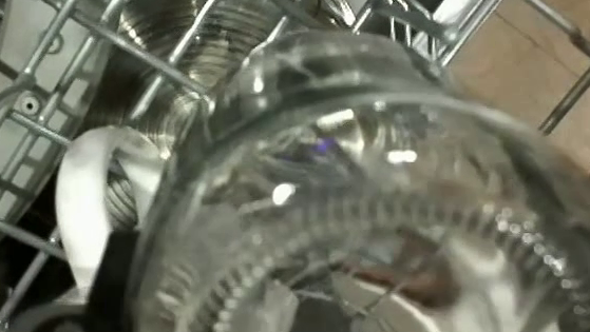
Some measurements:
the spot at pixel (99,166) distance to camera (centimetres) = 21
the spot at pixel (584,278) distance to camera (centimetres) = 13
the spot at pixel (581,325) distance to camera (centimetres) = 13
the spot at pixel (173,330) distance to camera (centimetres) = 12
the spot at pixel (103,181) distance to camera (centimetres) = 21
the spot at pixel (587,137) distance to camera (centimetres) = 96
